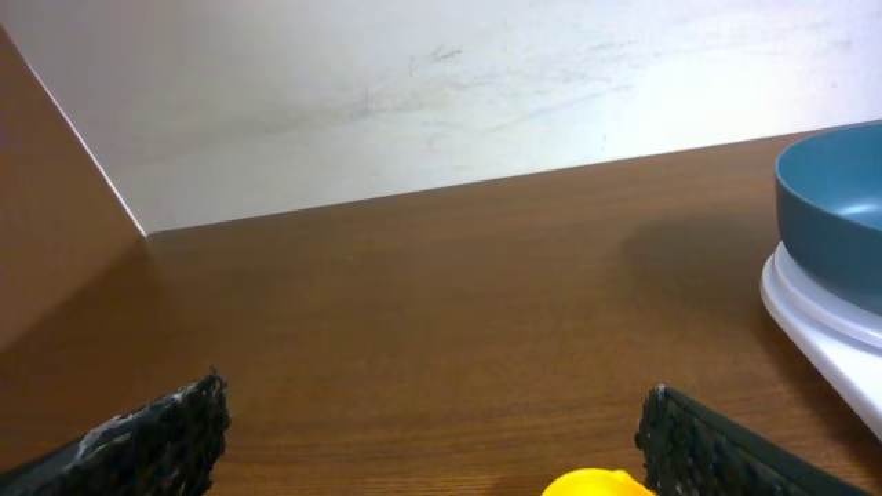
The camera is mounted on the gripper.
How far in front of the tool tip does the white scale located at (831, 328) sit along the approach axis, ignoring sideways offset?
15 centimetres
how far is the hand from the bowl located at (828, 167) at the finger tips
36 centimetres
lateral delta fingertips to the white scale
Right: 23 centimetres
